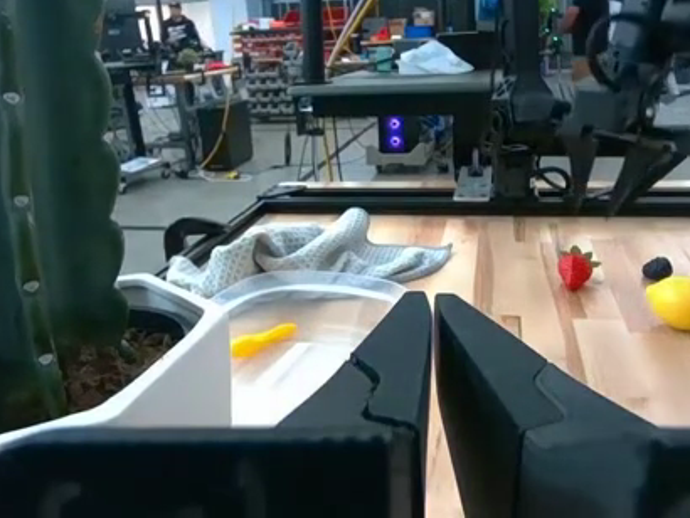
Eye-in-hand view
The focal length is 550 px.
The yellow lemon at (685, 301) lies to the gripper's right.
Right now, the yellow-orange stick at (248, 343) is 40 cm from the gripper tips.
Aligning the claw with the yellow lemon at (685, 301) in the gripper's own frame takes 25 cm to the right and 17 cm down.
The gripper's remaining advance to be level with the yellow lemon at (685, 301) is 32 cm.
